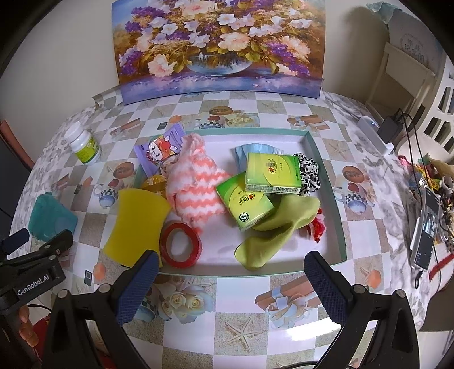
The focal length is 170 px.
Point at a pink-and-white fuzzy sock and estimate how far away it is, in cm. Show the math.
Position in the image: (193, 187)
Endpoints: (177, 159), (218, 214)
Apparent size = √((218 - 177)² + (214 - 159)²) = 69 px
Real size ≈ 8.6 cm
Depth = focal length × real size / apparent size = 170 × 8.6 / 69 = 21.2 cm
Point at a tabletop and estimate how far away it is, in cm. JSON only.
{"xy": [241, 335], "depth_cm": 16.7}
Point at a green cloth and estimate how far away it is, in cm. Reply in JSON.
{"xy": [270, 246], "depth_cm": 17.6}
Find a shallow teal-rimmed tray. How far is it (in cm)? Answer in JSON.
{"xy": [324, 176], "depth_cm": 24.2}
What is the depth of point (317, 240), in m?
0.200
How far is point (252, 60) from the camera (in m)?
0.338
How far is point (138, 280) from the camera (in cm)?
7.6
